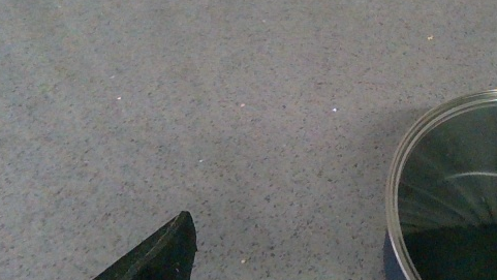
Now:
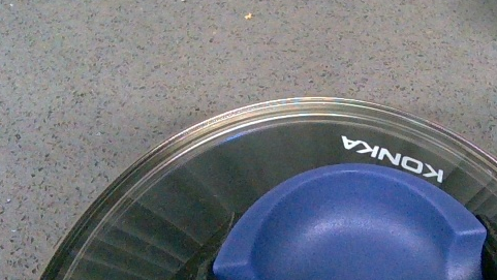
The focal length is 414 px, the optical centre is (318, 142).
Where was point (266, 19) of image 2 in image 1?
[443, 40]
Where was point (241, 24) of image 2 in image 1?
[425, 43]
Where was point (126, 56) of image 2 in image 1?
[345, 60]
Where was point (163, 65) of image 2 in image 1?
[372, 68]
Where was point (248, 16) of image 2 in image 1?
[430, 37]
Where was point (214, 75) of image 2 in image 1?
[409, 78]
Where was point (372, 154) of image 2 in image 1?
out of view
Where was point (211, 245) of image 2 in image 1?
on the gripper
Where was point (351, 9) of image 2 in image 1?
out of view
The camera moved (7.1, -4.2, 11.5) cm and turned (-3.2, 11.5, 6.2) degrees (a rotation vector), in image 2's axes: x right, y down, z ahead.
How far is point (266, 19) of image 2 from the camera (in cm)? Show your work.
Same point in image 1: (443, 40)
Lens distortion: small
Corrected for the turn = (443, 40) rotated by (3.2, -11.5, -6.2) degrees = (345, 11)
Shift in x = 345 − 266 = 79 px
Pixels from centre = 345 − 318 = 27 px
Depth = (focal length × move right − pixels from centre × move ahead) ÷ shift = (414 × 7.1 − 27 × 11.5) ÷ 79 = (2939.4 − 310.5) ÷ 79 = 2628.9 ÷ 79 = 33.3 cm
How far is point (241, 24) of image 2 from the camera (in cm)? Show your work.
Same point in image 1: (425, 43)
Lens distortion: small
Corrected for the turn = (425, 43) rotated by (3.2, -11.5, -6.2) degrees = (328, 15)
Shift in x = 328 − 241 = 87 px
Pixels from centre = 328 − 318 = 10 px
Depth = (focal length × move right − pixels from centre × move ahead) ÷ shift = (414 × 7.1 − 10 × 11.5) ÷ 87 = (2939.4 − 115) ÷ 87 = 2824.4 ÷ 87 = 32.5 cm
